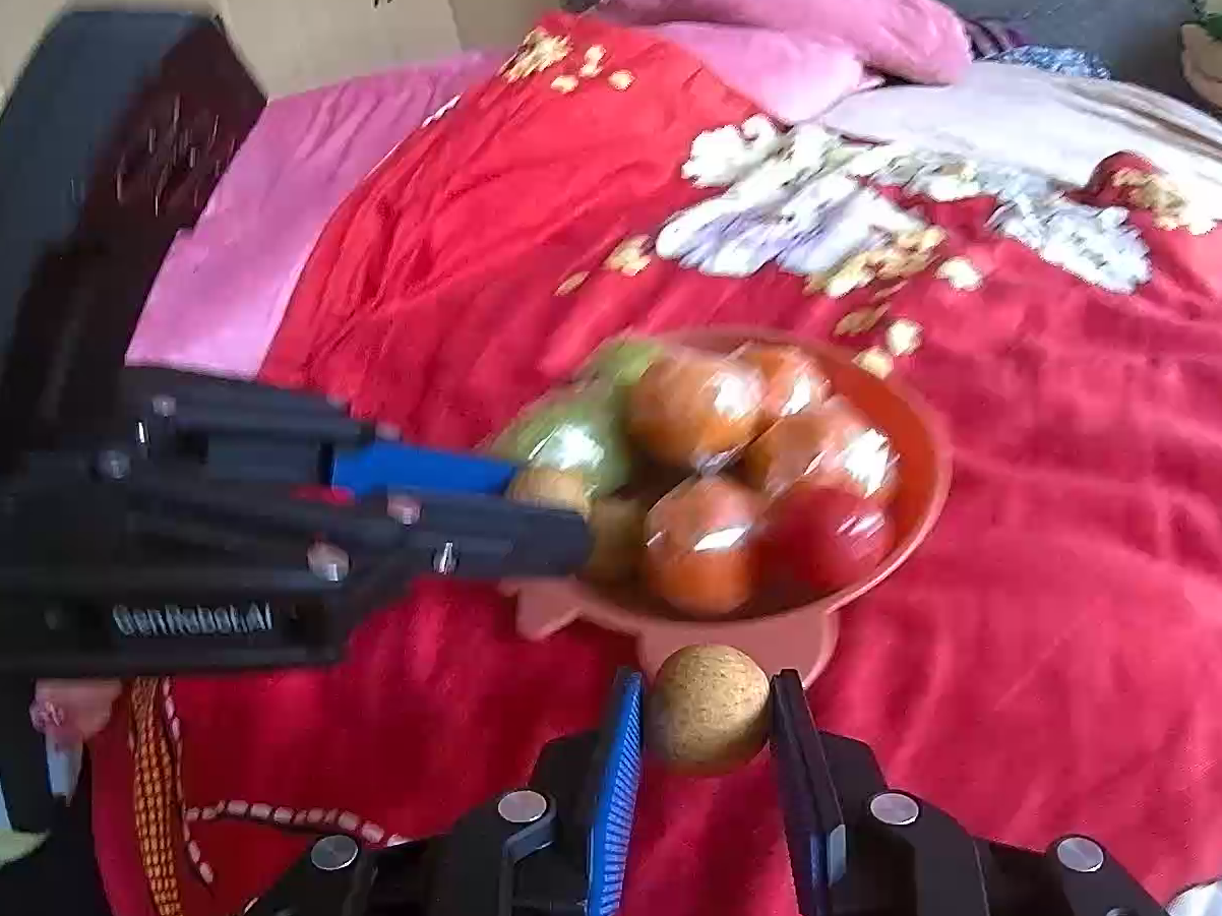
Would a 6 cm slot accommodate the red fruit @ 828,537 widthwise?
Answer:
Yes
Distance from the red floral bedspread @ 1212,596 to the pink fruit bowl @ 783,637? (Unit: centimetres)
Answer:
About 13.7 cm
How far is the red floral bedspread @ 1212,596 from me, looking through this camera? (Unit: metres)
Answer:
About 0.144 m
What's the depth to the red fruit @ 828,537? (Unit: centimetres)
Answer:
About 15.1 cm
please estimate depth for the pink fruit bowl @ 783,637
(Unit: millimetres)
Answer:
About 147 mm
